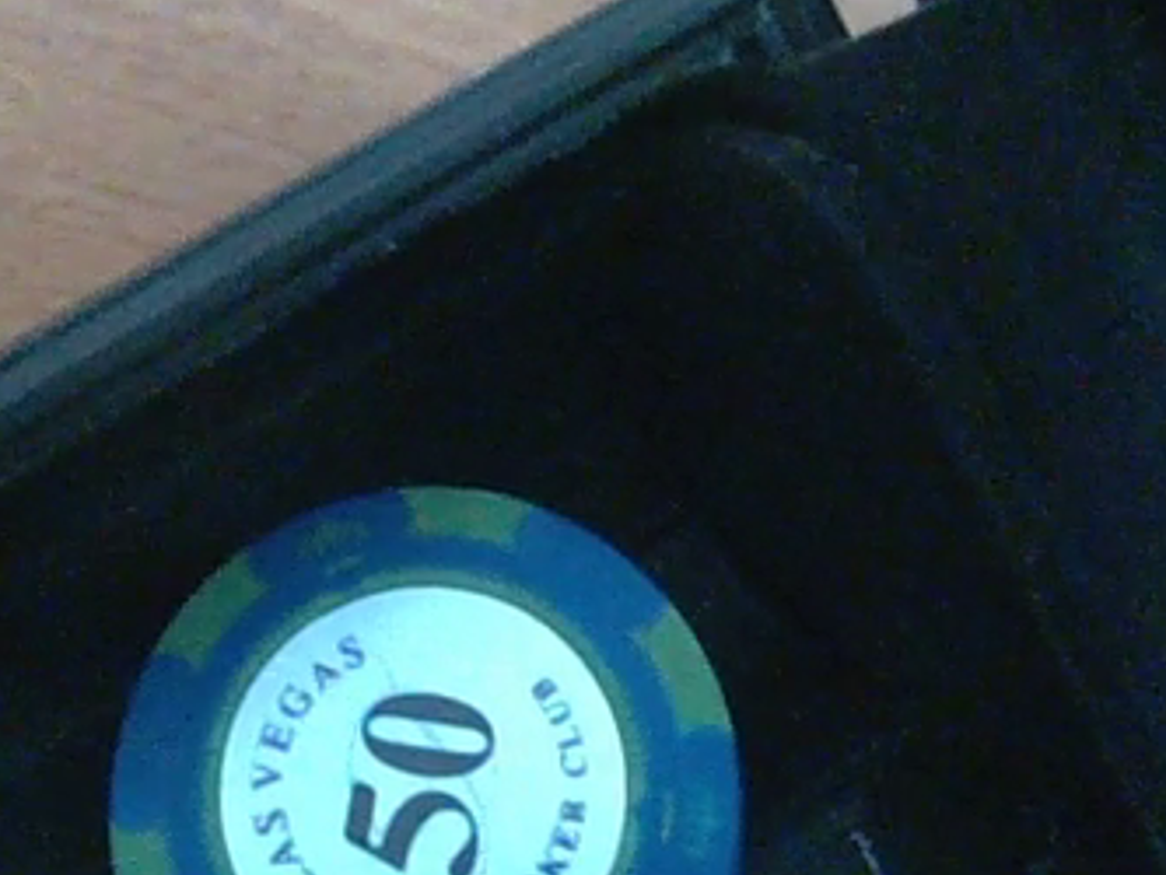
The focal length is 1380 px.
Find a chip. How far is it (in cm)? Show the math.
Position in the image: (421, 827)
Endpoints: (113, 829), (737, 829)
Size in the image = 737 - 113 = 624 px
Actual size ≈ 3.9 cm
Distance = focal length * actual size / size in the image = 1380 * 3.9 / 624 = 8.6 cm
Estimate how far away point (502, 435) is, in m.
0.105
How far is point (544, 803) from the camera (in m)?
0.087
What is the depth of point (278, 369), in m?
0.100
